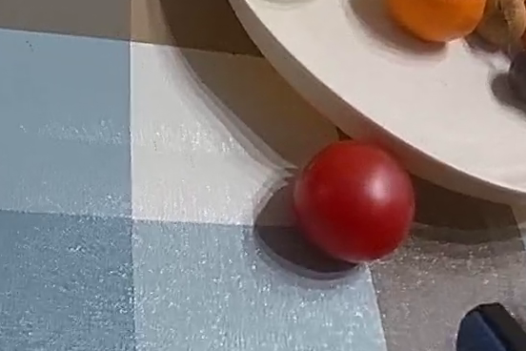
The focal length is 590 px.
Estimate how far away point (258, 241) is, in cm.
15.4
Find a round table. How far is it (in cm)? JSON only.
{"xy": [3, 72], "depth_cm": 16.6}
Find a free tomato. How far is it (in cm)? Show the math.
Position in the image: (355, 197)
Opposite edges: (311, 158), (397, 249)
Size in the image = sqrt((397 - 311)^2 + (249 - 158)^2) = 125 px
True size ≈ 3.2 cm
Depth = focal length * true size / size in the image = 590 * 3.2 / 125 = 15.1 cm
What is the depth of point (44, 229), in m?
0.140
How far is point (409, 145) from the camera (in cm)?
15.0
